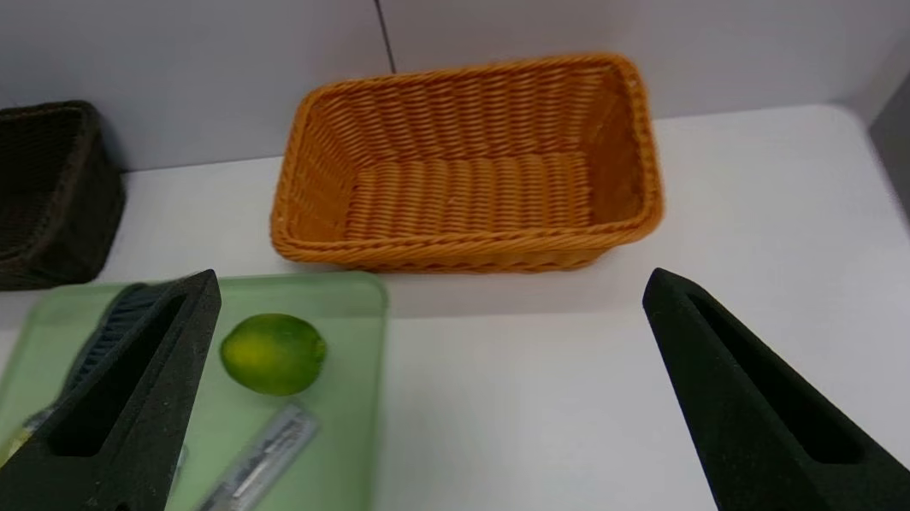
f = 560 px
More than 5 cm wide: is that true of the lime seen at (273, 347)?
Yep
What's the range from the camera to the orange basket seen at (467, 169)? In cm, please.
53.6
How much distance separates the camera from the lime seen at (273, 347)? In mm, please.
418
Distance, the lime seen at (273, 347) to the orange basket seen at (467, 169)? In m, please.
0.260
